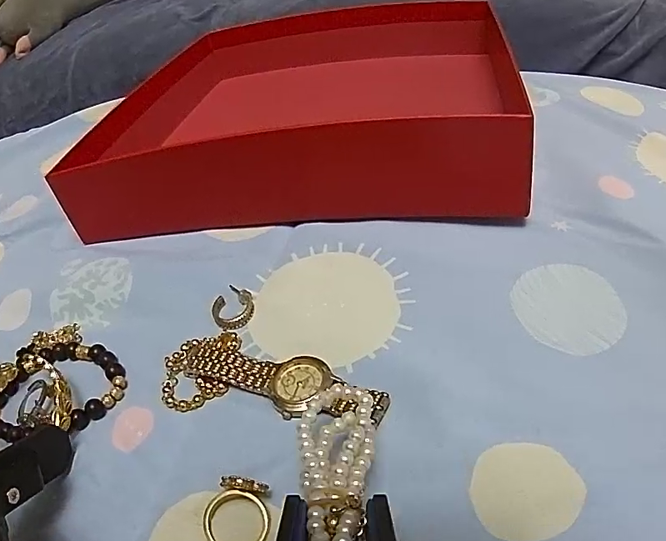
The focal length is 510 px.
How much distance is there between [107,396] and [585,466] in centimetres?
17.2

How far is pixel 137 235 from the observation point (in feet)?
0.86

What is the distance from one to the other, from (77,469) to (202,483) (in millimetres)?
53

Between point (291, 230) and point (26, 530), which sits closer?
point (26, 530)

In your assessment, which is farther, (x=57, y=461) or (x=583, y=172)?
(x=583, y=172)

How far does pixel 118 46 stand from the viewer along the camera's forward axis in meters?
0.87

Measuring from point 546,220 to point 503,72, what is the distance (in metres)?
0.12

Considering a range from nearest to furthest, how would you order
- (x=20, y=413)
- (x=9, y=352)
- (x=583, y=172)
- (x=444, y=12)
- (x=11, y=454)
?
(x=11, y=454) → (x=20, y=413) → (x=9, y=352) → (x=583, y=172) → (x=444, y=12)

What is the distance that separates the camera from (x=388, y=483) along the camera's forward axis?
140 millimetres

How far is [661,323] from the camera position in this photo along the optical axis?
167 millimetres

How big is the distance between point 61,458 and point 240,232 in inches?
5.31

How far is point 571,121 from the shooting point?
0.960ft

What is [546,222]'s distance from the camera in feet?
0.72

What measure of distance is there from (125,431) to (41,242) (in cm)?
17.8

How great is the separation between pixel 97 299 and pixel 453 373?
0.545 feet

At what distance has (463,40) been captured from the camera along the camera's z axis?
381 mm

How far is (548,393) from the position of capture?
15.4 centimetres

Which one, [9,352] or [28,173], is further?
[28,173]

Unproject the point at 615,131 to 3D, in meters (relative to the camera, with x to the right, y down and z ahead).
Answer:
(0.174, -0.096, 0.281)

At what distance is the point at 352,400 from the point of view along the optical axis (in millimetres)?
158

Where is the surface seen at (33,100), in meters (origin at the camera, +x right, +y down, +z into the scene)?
(-0.646, -0.409, 0.956)

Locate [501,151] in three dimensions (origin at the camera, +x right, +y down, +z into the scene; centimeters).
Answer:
(6.6, -5.0, 19.5)

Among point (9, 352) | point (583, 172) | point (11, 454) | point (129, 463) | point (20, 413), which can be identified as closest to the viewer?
point (11, 454)
